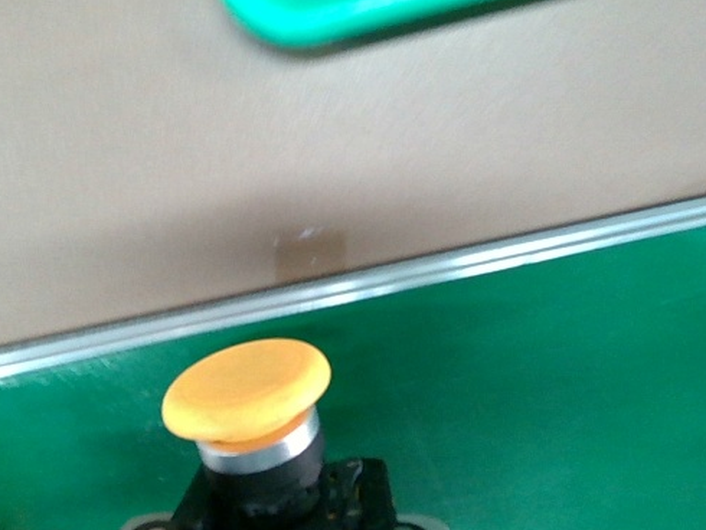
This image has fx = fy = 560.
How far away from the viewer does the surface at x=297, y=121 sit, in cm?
Roughly 22.0 centimeters

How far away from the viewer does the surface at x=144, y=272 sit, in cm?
Roughly 23.4 centimeters

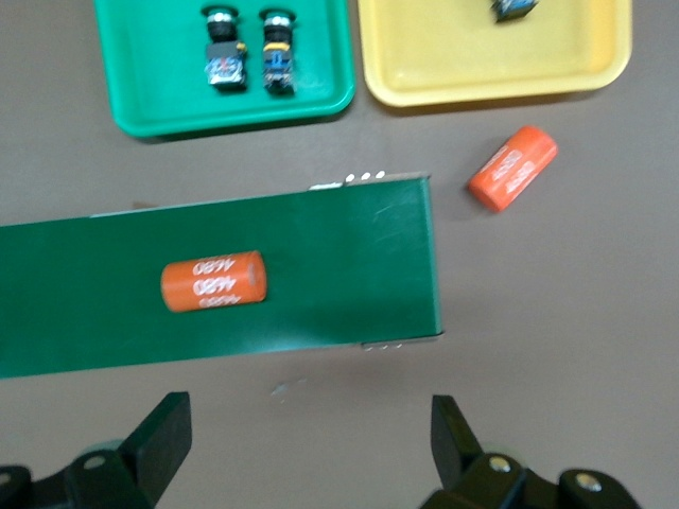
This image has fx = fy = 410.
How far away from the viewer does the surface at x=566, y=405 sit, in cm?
Roughly 47.0 centimeters

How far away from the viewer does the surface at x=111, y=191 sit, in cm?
Roughly 45.2 centimeters

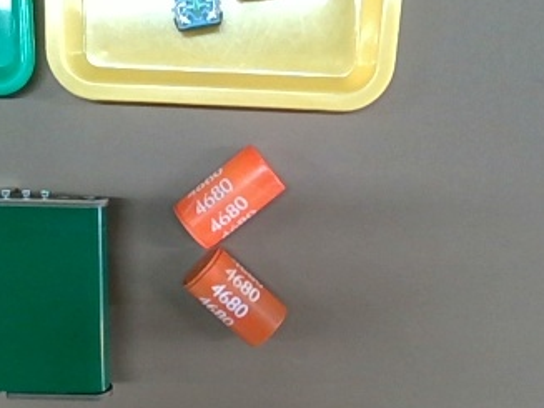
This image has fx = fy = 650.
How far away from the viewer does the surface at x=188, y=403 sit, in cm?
Roughly 57.5 centimeters

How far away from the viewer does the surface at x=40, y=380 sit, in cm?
Roughly 48.6 centimeters

